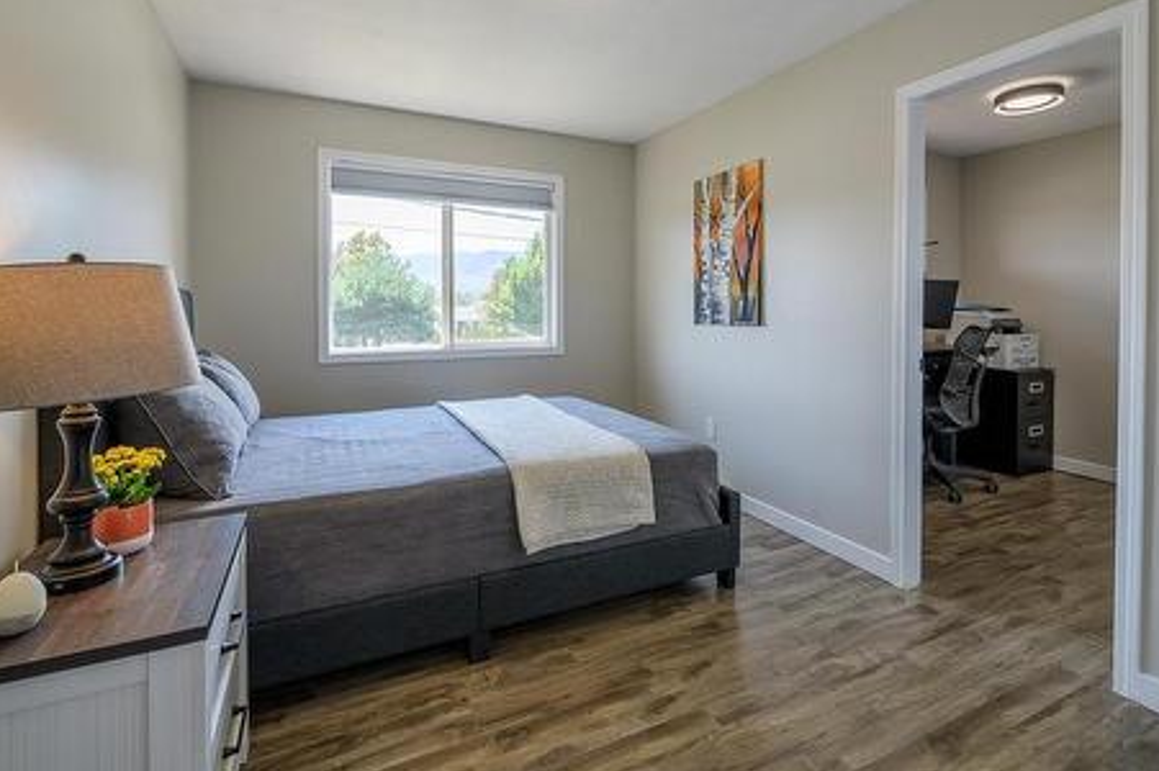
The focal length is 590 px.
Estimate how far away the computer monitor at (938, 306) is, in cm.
423.4
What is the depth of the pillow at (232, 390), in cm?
259.4
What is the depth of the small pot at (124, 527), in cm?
132.7
